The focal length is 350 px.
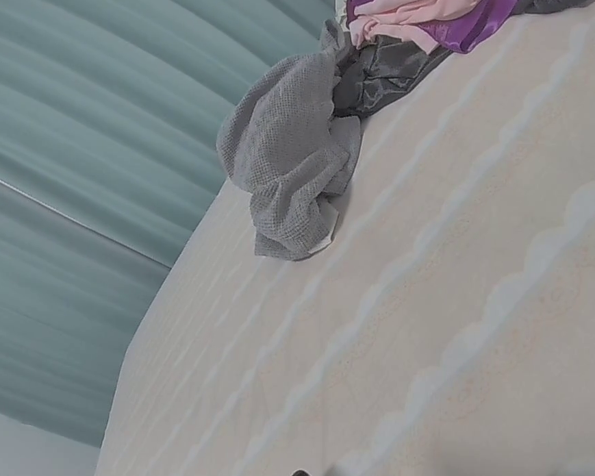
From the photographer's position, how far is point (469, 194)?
196 mm

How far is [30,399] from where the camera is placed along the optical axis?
73.15 inches

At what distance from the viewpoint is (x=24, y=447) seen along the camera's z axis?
175.3 centimetres

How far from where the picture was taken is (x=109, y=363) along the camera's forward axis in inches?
74.33

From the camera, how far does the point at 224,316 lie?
452 mm

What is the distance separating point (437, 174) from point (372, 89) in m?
0.20

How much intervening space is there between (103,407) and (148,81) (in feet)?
6.38

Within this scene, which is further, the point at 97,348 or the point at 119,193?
the point at 97,348

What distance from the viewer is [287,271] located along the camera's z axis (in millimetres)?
352

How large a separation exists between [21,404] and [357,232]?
2677mm

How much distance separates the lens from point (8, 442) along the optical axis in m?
1.71

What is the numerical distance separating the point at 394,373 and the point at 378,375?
1.1 centimetres

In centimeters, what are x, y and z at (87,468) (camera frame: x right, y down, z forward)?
(-150.4, 148.6, 191.6)

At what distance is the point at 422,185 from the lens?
0.24m

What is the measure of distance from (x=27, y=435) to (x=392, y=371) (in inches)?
109.98

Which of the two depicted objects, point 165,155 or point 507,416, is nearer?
point 507,416

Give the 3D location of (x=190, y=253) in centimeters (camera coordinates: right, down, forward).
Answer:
(-33.7, 4.0, 110.8)

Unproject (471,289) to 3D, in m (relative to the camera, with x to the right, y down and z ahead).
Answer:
(0.083, 0.022, 0.157)

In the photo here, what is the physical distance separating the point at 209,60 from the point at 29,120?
30.91 inches

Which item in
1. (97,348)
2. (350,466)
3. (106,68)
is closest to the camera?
(350,466)

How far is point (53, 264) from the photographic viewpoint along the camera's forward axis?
1.59m

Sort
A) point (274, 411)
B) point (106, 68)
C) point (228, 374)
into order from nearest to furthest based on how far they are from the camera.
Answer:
point (274, 411) < point (228, 374) < point (106, 68)
